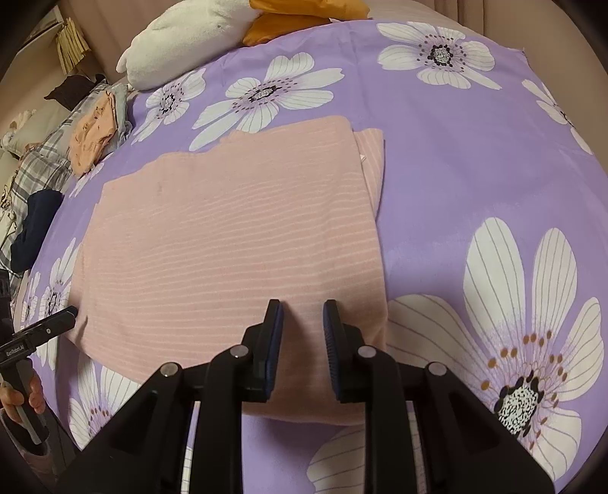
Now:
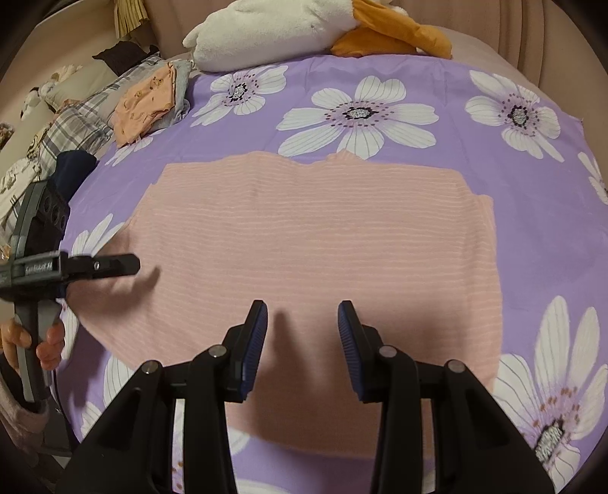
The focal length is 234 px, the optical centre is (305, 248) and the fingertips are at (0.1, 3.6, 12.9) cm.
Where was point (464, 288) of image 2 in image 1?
[322, 225]
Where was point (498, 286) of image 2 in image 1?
[368, 216]
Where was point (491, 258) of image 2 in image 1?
[362, 188]
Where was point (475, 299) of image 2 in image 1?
[334, 234]
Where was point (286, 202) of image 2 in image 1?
[183, 190]
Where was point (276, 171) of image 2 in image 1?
[177, 166]
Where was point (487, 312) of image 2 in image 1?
[355, 246]
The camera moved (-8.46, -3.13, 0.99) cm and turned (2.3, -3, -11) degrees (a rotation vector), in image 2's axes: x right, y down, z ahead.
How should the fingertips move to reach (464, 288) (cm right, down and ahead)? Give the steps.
Same point in image 1: (322, 225)
Lens distortion: too large to triangulate
Depth ≈ 12.5 cm
Right of the camera ≈ 10.4 cm
Down from the camera ≈ 2.6 cm
From the fingertips = (right, down, depth) - fingertips = (10.4, 2.6, 12.5) - (0.1, 3.6, 12.9) = (10.3, -1.0, -0.4) cm
Between the fingers? no
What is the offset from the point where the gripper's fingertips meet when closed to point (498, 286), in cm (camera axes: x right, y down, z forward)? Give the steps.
Same point in image 1: (368, 216)
Lens distortion: too large to triangulate
Depth ≈ 11.6 cm
Right of the camera ≈ 13.0 cm
Down from the camera ≈ 2.6 cm
From the fingertips = (right, down, depth) - fingertips = (13.0, 2.6, 11.6) - (0.1, 3.6, 12.9) = (12.9, -1.0, -1.3) cm
Between the fingers? no
